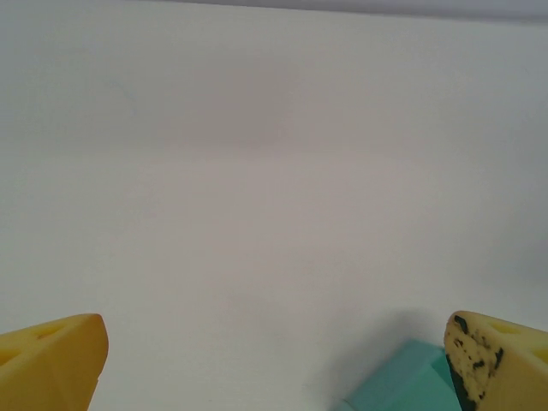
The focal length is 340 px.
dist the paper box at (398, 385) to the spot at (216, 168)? 0.261 metres.
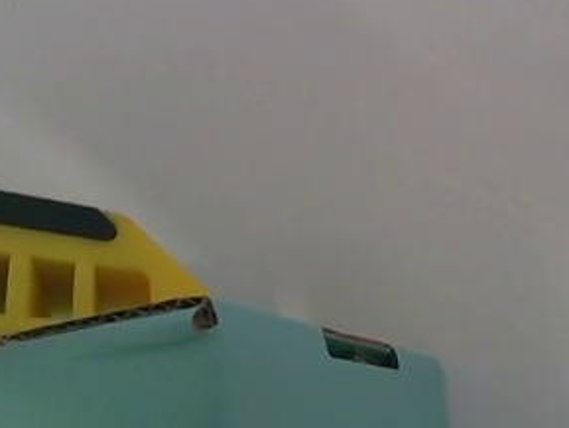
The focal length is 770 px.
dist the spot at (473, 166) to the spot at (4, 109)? 0.185 metres.
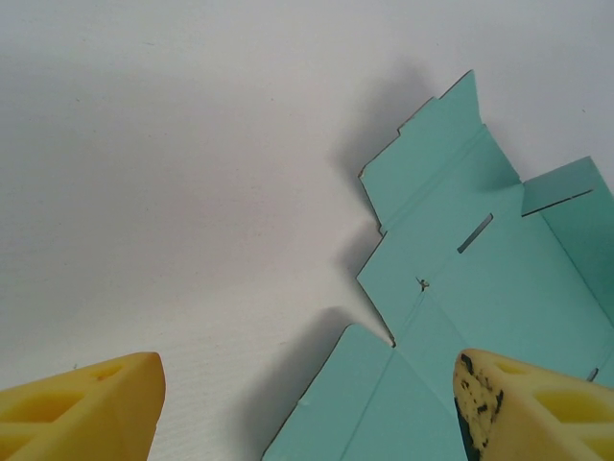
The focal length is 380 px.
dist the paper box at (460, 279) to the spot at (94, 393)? 0.211 metres.
